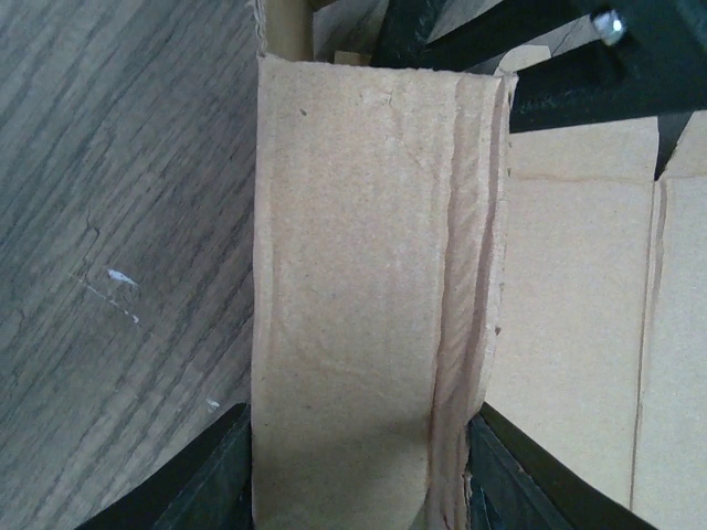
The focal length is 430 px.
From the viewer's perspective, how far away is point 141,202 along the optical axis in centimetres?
17.2

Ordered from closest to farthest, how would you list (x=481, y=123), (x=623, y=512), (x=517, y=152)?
1. (x=623, y=512)
2. (x=481, y=123)
3. (x=517, y=152)

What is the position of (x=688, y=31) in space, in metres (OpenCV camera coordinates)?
(0.053, -0.038, 0.069)

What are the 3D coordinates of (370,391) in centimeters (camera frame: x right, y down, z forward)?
(0.2, 2.2, 7.9)

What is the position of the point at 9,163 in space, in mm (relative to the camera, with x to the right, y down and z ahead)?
(-137, -41, 168)

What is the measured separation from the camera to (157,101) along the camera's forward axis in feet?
0.557

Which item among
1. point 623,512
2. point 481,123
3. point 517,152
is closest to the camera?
point 623,512

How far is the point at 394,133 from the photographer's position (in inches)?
2.92

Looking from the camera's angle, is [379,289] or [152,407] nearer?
[379,289]

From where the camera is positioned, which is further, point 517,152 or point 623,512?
point 517,152

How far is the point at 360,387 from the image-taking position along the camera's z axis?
0.079 meters

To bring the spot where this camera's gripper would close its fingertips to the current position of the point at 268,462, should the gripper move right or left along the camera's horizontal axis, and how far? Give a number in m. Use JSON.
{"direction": "left", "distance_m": 0.017}

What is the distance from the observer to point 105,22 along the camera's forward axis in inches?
6.58

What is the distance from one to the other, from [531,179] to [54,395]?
21.1 centimetres

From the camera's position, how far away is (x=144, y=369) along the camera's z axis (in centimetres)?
17.5

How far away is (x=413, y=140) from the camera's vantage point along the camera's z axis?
0.244ft

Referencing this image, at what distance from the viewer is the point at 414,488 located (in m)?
0.083

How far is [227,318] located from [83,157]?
0.085 meters

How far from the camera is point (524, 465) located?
62mm

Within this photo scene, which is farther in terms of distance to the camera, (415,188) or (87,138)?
(87,138)

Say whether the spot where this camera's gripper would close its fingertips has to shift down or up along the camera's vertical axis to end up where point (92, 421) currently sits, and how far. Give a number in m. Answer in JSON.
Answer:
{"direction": "down", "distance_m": 0.028}

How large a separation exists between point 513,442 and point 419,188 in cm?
4.5

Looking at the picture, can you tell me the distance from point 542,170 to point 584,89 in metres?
0.089

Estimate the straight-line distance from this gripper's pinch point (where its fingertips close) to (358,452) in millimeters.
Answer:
14

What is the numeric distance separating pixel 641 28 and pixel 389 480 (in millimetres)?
92

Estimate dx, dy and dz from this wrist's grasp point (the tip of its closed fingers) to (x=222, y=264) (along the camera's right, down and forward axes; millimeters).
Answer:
(-55, -36, 79)

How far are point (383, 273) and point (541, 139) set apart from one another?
0.412 feet
